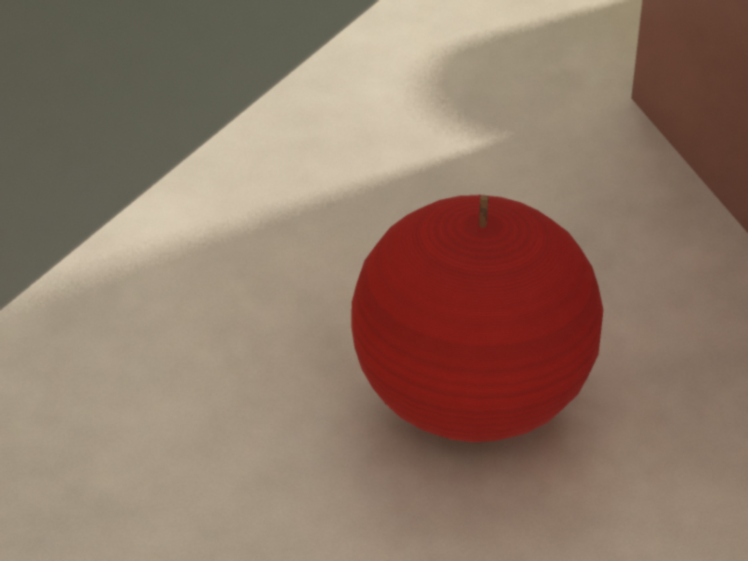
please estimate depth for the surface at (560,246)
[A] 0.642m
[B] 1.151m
A
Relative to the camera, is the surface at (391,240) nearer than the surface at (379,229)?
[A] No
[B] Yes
B
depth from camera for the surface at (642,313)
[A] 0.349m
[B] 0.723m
B
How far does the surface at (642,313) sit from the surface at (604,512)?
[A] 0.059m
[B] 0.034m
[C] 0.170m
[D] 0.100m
D
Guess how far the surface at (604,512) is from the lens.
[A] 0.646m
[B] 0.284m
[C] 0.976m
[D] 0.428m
A
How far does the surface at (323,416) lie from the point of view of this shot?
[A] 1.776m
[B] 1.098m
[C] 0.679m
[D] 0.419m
C
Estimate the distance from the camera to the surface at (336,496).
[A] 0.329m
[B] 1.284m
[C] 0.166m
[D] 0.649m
D
